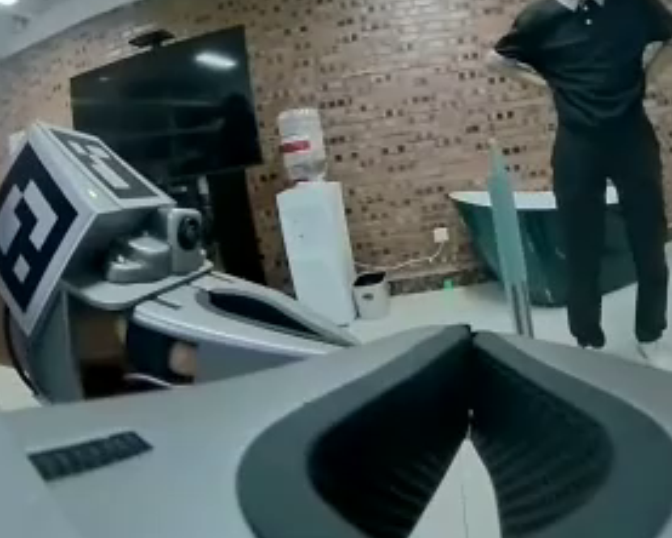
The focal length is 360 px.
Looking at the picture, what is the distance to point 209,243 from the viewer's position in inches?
96.51

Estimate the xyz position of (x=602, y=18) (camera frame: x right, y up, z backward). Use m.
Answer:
(0.783, 0.741, -0.727)

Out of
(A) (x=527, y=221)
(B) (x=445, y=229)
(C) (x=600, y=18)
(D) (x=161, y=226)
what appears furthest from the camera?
(B) (x=445, y=229)

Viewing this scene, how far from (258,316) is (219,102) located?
1882 millimetres

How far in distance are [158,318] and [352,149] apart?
2.339 m

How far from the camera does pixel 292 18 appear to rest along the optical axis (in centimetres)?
218.0

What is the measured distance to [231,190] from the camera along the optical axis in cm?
256.3

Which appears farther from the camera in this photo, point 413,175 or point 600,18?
point 413,175

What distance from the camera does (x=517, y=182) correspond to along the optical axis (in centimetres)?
214.5

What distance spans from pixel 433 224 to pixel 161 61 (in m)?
1.899

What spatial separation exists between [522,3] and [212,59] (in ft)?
6.388

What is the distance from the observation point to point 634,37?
0.707m

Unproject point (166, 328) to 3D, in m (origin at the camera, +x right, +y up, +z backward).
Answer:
(-0.070, -0.026, -0.161)

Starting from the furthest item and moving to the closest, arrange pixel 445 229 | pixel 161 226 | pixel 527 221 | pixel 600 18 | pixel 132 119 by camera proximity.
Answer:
pixel 445 229 > pixel 132 119 > pixel 527 221 > pixel 600 18 > pixel 161 226

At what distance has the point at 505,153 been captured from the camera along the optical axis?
6.894ft

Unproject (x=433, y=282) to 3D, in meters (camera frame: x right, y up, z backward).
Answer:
(0.643, -0.108, -2.506)

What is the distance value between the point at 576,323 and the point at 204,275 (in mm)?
1451

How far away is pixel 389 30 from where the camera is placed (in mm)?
2032

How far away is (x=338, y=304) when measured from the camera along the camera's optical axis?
2328mm

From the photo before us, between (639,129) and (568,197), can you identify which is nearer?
(639,129)

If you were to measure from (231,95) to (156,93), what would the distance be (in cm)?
51.0

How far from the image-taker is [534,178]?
82.78 inches
